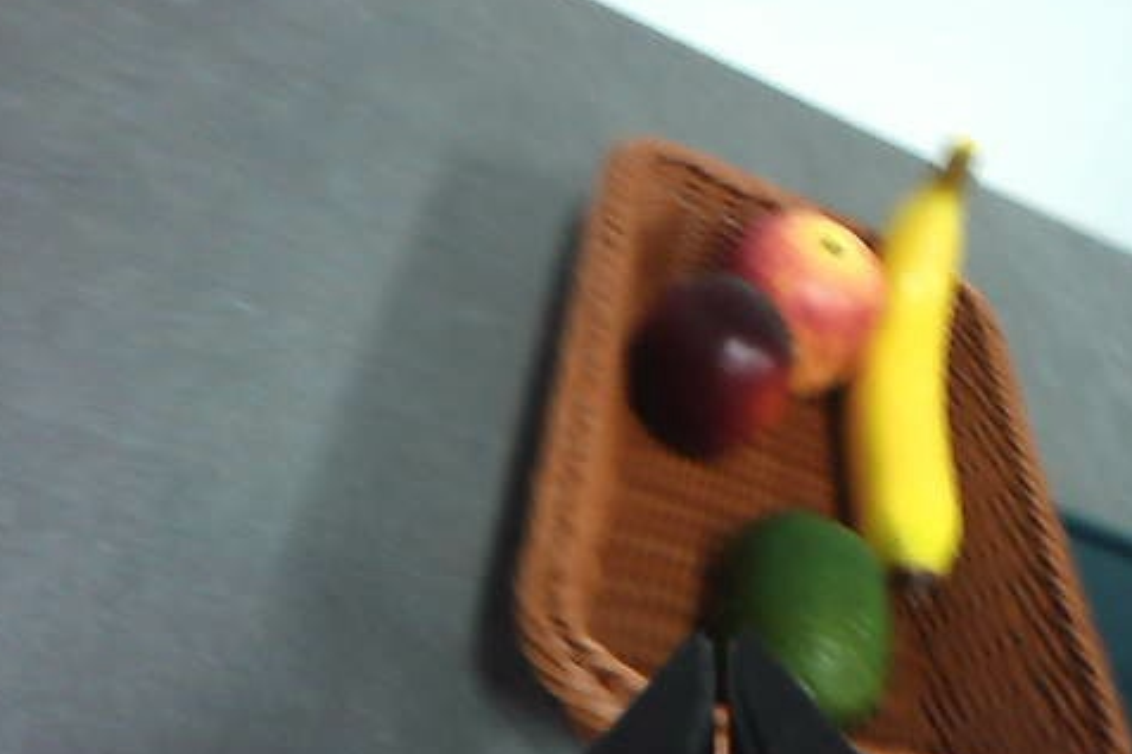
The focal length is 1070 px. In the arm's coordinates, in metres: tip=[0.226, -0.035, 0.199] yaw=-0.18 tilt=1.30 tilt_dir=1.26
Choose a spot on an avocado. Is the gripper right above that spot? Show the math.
Avocado: at (796, 577)
Spot straight below the gripper: below the picture
Gap right in the picture ≈ 0.076 m
Gap up in the picture ≈ 0.144 m
Picture right, in the arm's axes = (cos(yaw), sin(yaw)) = (cos(-0.18), sin(-0.18)) = (0.984, -0.179)
Picture up, in the arm's axes = (-sin(yaw), cos(yaw)) = (0.179, 0.984)
Move = gap right × picture right + gap up × picture up = 0.076 × (0.984, -0.179) + 0.144 × (0.179, 0.984) = (0.101, 0.128) m
New position = tip + move = (0.226, -0.035) + (0.101, 0.128) = (0.327, 0.093) m
Distance to move = √(0.101² + 0.128²) = 0.163 m
Lined up (within 0.02 m)? 0.163 ≥ 0.02, so no
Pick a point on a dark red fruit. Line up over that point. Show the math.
Dark red fruit: at (713, 352)
Spot straight below the gripper: below the picture
Gap right in the picture ≈ 0.044 m
Gap up in the picture ≈ 0.231 m
Picture right, in the arm's axes = (cos(yaw), sin(yaw)) = (cos(-0.18), sin(-0.18)) = (0.984, -0.179)
Picture up, in the arm's axes = (-sin(yaw), cos(yaw)) = (0.179, 0.984)
Move = gap right × picture right + gap up × picture up = 0.044 × (0.984, -0.179) + 0.231 × (0.179, 0.984) = (0.085, 0.219) m
New position = tip + move = (0.226, -0.035) + (0.085, 0.219) = (0.311, 0.184) m
Distance to move = √(0.085² + 0.219²) = 0.235 m
Already lined up (within 0.02 m)? 0.235 ≥ 0.02, so no
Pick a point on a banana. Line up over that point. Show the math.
Banana: at (902, 470)
Spot straight below the gripper: below the picture
Gap right in the picture ≈ 0.131 m
Gap up in the picture ≈ 0.226 m
Picture right, in the arm's axes = (cos(yaw), sin(yaw)) = (cos(-0.18), sin(-0.18)) = (0.984, -0.179)
Picture up, in the arm's axes = (-sin(yaw), cos(yaw)) = (0.179, 0.984)
Move = gap right × picture right + gap up × picture up = 0.131 × (0.984, -0.179) + 0.226 × (0.179, 0.984) = (0.169, 0.199) m
New position = tip + move = (0.226, -0.035) + (0.169, 0.199) = (0.395, 0.164) m
Distance to move = √(0.169² + 0.199²) = 0.261 m
Already lined up (within 0.02 m)? 0.261 ≥ 0.02, so no
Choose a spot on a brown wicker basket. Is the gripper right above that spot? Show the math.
Brown wicker basket: at (997, 731)
Spot straight below the gripper: below the picture
Gap right in the picture ≈ 0.168 m
Gap up in the picture ≈ 0.138 m
Picture right, in the arm's axes = (cos(yaw), sin(yaw)) = (cos(-0.18), sin(-0.18)) = (0.984, -0.179)
Picture up, in the arm's axes = (-sin(yaw), cos(yaw)) = (0.179, 0.984)
Move = gap right × picture right + gap up × picture up = 0.168 × (0.984, -0.179) + 0.138 × (0.179, 0.984) = (0.190, 0.106) m
New position = tip + move = (0.226, -0.035) + (0.190, 0.106) = (0.416, 0.071) m
Distance to move = √(0.190² + 0.106²) = 0.218 m
Lined up (within 0.02 m)? 0.218 ≥ 0.02, so no
